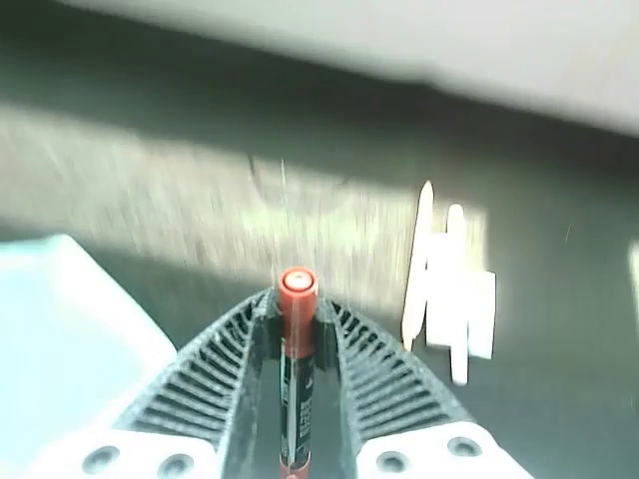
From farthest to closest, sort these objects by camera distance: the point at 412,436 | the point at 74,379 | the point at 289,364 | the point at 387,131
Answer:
the point at 387,131 > the point at 74,379 > the point at 289,364 > the point at 412,436

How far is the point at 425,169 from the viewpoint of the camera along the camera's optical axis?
411 millimetres

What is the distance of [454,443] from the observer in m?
0.076

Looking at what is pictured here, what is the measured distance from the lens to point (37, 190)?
0.353m

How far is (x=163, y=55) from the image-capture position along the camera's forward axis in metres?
0.416

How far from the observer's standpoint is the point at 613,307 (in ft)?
1.275

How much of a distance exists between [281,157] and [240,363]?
310 millimetres

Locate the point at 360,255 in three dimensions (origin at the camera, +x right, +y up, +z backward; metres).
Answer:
(0.023, -0.013, -0.371)

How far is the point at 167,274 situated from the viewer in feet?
1.122

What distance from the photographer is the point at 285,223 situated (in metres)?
0.371

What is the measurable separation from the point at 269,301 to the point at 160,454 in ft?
0.193

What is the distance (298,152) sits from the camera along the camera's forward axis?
0.398 m

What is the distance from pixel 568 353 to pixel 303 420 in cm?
29.8

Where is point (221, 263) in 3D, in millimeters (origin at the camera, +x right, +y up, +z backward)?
(-87, -19, -351)

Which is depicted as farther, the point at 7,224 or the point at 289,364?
the point at 7,224

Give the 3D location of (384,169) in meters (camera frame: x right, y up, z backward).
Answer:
(0.047, 0.064, -0.405)

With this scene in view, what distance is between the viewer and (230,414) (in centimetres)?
8.6

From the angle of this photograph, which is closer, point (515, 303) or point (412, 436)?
point (412, 436)

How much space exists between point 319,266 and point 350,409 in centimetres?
27.6

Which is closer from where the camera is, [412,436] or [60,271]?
[412,436]

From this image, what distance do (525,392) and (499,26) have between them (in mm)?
329

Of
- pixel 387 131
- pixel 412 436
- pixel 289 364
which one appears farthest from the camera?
pixel 387 131

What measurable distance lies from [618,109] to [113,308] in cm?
51.5
